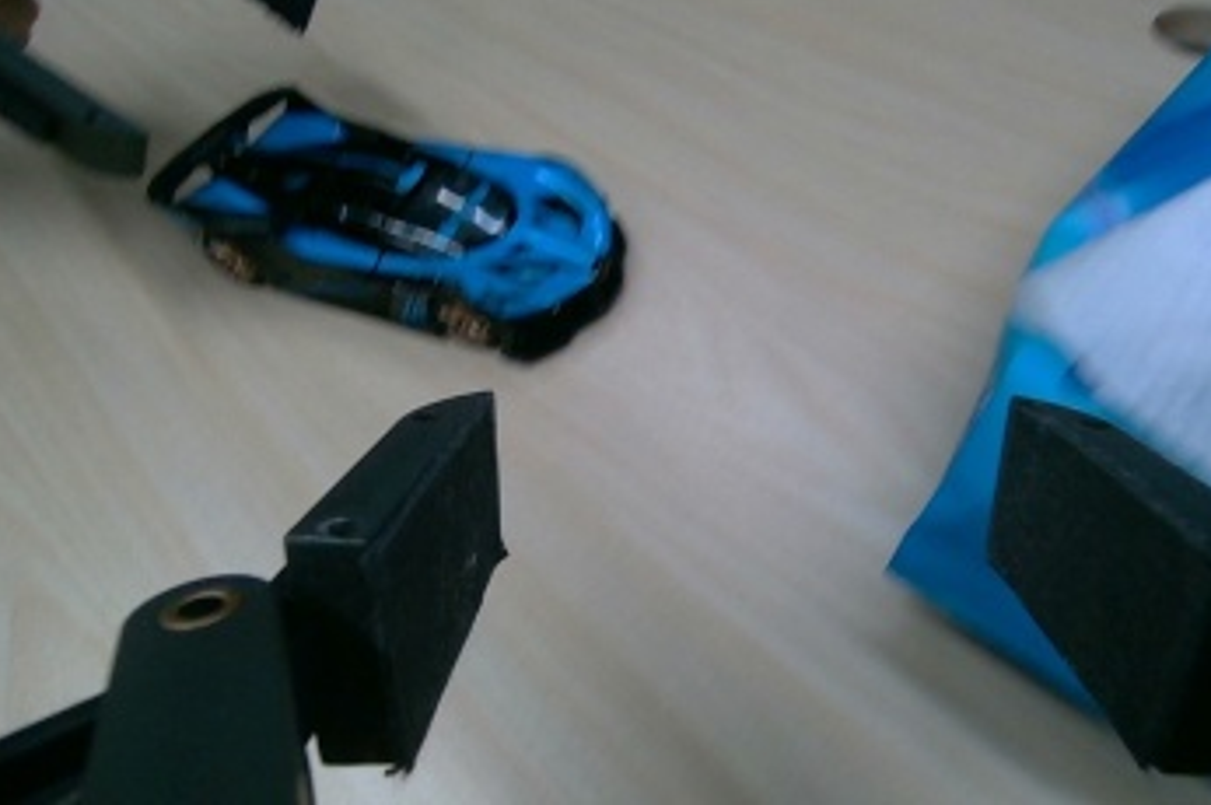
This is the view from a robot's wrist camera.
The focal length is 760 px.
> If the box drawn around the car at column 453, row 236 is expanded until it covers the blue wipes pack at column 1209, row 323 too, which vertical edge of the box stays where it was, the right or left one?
Left
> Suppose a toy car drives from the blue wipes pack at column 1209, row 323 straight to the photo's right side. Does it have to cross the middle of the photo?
No
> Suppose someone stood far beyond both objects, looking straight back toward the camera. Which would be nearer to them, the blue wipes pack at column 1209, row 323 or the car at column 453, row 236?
The car
